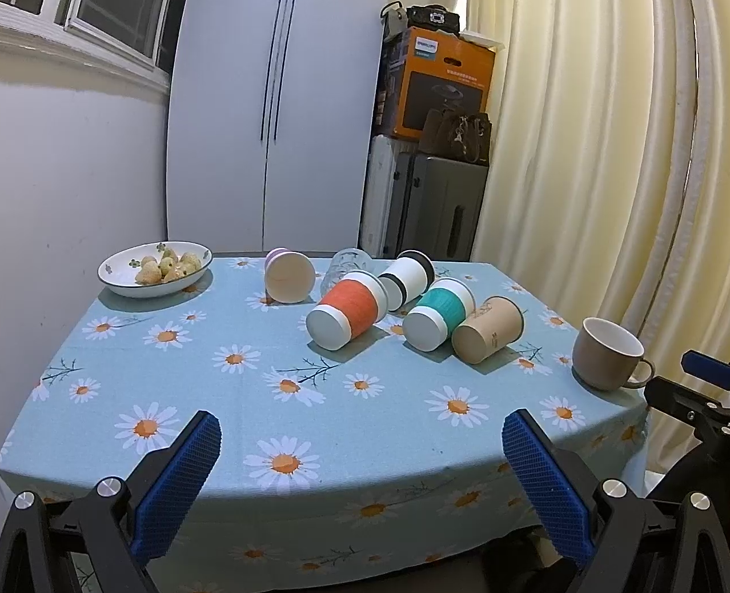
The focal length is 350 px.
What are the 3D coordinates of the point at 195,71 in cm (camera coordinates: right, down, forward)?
(-78.5, -106.9, 126.8)

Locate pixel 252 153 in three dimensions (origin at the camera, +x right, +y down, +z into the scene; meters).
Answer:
(-0.535, -0.688, 1.532)

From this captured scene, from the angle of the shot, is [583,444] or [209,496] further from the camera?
[583,444]

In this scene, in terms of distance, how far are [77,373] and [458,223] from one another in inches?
54.39

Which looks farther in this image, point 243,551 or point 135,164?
point 135,164

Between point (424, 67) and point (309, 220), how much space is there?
3.082ft

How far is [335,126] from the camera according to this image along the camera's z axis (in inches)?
62.31

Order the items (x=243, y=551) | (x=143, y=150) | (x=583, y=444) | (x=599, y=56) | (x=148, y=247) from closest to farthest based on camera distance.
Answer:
(x=243, y=551)
(x=583, y=444)
(x=148, y=247)
(x=599, y=56)
(x=143, y=150)

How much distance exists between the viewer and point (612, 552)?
0.042 meters

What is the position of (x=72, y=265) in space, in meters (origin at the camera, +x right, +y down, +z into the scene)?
(-0.781, -0.096, 0.702)

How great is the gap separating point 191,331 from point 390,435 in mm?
278

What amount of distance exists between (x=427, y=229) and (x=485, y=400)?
1.115m

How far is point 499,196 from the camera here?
4.411 ft

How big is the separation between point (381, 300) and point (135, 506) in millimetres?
392

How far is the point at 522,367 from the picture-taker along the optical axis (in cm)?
42.4

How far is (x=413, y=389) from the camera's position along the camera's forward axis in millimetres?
364

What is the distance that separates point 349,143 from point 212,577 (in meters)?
1.740

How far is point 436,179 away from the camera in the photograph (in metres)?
1.314

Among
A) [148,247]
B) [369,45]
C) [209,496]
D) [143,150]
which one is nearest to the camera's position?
[209,496]

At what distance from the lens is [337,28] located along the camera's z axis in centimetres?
134.9

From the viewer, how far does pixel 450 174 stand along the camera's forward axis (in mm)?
1312

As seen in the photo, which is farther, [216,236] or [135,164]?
[216,236]

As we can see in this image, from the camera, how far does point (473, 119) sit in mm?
1297
